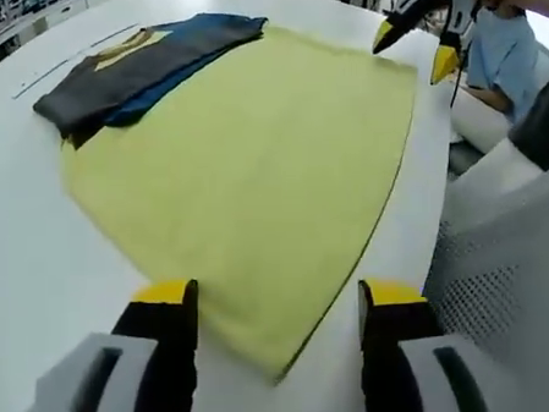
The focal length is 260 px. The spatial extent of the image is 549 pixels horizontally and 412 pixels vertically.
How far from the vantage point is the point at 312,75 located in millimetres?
250

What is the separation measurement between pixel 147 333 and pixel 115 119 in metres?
0.195

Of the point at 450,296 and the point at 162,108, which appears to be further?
the point at 162,108

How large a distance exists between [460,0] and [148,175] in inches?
14.54

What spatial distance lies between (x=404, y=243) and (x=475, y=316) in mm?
70

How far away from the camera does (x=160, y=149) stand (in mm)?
178

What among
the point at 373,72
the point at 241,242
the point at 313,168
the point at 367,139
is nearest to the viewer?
the point at 241,242

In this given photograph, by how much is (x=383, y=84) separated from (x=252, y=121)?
0.167 m

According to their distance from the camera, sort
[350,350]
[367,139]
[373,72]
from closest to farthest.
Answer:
[350,350], [367,139], [373,72]

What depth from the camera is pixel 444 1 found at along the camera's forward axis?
0.620 feet

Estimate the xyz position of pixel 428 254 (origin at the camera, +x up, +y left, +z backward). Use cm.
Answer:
(-3.6, -10.2, -14.8)

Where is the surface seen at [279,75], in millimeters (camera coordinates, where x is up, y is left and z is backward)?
(137, -5, -246)

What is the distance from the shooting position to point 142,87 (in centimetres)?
21.8

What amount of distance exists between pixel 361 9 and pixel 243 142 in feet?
1.956

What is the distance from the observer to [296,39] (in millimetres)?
308

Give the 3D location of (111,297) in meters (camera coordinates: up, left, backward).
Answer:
(-0.055, 0.090, -0.118)

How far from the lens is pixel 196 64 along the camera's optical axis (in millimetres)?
251

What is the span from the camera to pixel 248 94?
22.2 centimetres

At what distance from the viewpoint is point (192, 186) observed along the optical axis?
0.162 meters

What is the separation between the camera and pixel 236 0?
1.491 feet

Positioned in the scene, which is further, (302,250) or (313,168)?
(313,168)

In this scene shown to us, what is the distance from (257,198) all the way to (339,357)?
0.106 m

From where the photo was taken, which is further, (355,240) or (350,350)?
(355,240)
